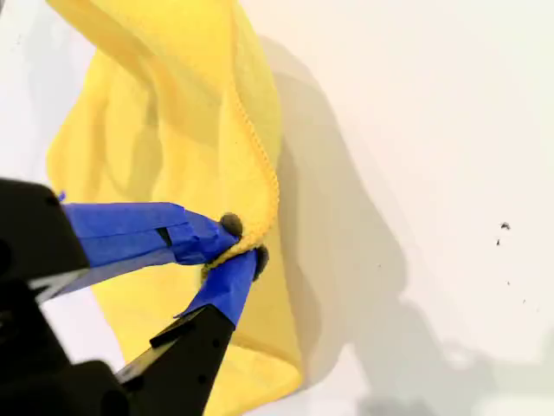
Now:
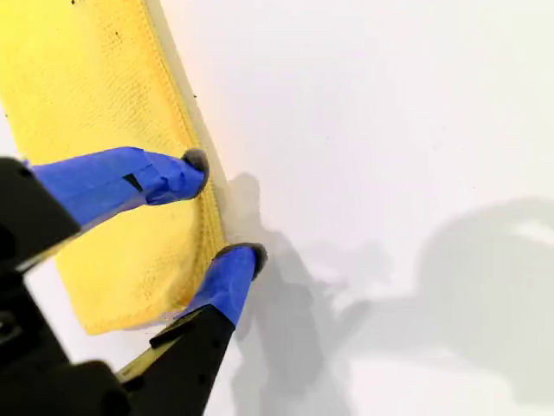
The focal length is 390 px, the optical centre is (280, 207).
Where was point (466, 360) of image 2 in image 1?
out of view
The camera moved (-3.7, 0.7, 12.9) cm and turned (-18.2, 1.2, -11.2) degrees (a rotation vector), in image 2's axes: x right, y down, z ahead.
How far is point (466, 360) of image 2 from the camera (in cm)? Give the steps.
Match in image 1: out of view, so can't triangulate
Depth ≈ 13.2 cm
